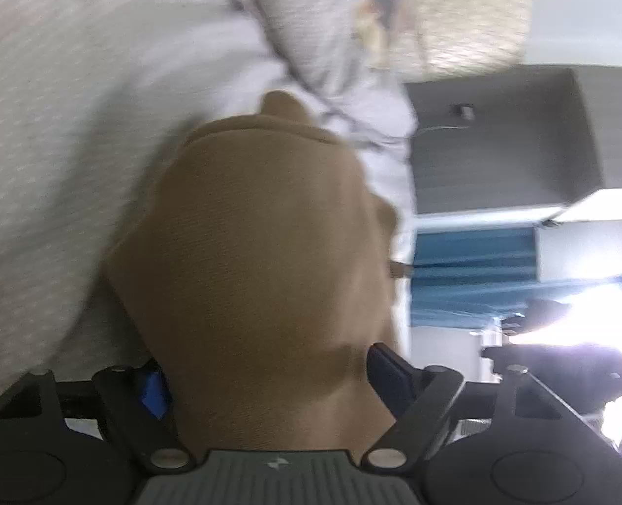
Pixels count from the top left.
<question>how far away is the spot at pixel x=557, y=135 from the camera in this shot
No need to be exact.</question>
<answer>1.41 m</answer>
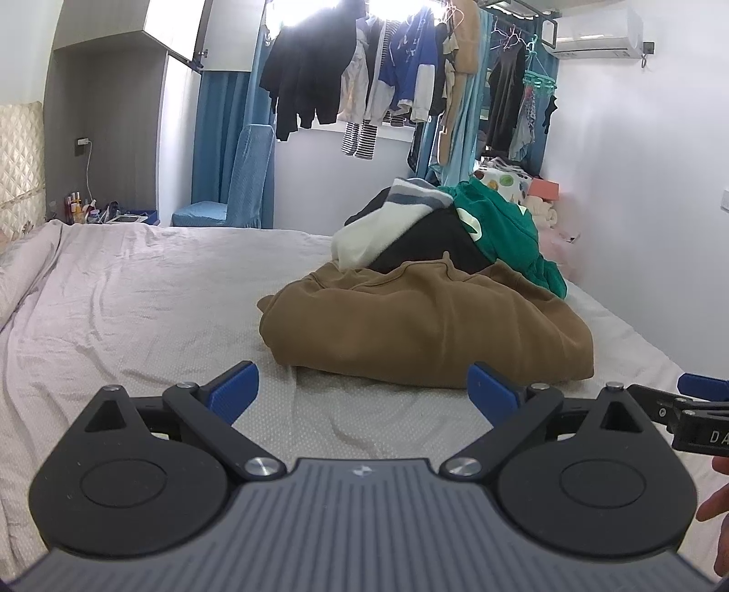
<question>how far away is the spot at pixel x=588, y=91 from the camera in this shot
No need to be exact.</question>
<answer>1.62 m</answer>
